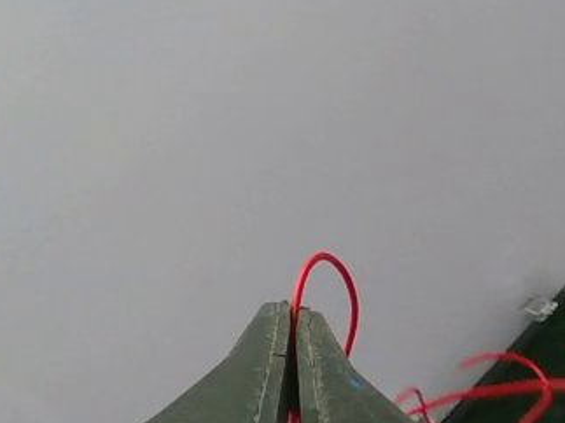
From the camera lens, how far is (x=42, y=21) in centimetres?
62.6

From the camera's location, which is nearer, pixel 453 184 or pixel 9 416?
pixel 9 416

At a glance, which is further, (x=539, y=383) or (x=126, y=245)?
(x=539, y=383)

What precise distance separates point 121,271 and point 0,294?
10.9 cm

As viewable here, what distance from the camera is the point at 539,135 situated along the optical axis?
758 mm

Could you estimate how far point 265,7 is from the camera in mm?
678

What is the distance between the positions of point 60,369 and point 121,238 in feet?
0.445

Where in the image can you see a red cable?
[354, 299]

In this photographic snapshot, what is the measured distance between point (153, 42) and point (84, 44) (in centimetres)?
6.2

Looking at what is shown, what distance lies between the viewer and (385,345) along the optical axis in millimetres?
725

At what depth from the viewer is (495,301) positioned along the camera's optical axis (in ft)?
2.473

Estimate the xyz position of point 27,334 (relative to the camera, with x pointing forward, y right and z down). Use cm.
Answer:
(63.5, -23.6, 11.4)

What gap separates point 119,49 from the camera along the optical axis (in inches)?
25.42

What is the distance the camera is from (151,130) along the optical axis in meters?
0.656

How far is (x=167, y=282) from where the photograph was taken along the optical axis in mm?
665

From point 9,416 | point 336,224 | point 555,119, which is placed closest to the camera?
point 9,416

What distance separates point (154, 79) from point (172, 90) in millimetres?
19

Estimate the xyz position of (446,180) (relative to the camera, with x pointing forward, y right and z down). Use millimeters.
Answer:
(735, 177, -33)
